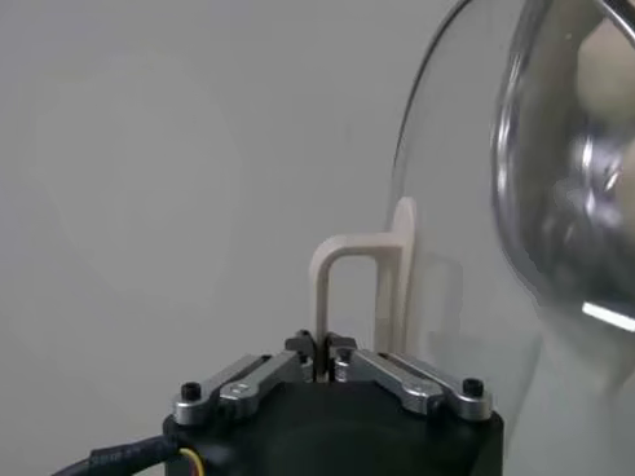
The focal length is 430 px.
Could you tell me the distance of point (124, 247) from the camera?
0.573 metres

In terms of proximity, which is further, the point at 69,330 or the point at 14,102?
the point at 69,330

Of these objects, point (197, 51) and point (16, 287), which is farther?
point (16, 287)

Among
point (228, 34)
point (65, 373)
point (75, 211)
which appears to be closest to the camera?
point (228, 34)

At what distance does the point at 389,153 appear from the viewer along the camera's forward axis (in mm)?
541

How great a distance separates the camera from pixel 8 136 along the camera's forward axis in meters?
0.535

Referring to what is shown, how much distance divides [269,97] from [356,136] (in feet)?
0.388

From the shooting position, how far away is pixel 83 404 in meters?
0.627

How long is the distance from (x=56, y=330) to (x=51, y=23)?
1.360 ft

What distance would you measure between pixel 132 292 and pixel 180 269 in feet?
0.258

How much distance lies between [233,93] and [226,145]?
2.52 inches

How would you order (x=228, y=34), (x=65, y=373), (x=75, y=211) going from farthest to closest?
(x=65, y=373), (x=75, y=211), (x=228, y=34)

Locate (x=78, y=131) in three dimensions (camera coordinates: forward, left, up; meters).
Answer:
(0.536, 0.312, 0.139)

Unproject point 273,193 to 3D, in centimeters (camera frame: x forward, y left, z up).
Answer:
(55.5, 5.8, 5.8)

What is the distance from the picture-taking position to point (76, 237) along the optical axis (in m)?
0.570

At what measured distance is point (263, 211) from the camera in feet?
1.842

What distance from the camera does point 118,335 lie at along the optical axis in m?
0.599

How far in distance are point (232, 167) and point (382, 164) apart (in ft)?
0.632

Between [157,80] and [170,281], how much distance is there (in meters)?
0.264

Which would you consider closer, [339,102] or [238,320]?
[339,102]

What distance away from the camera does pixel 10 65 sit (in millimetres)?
515

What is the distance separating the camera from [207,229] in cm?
56.8

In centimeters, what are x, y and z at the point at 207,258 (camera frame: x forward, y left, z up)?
(57.7, 15.2, -2.8)
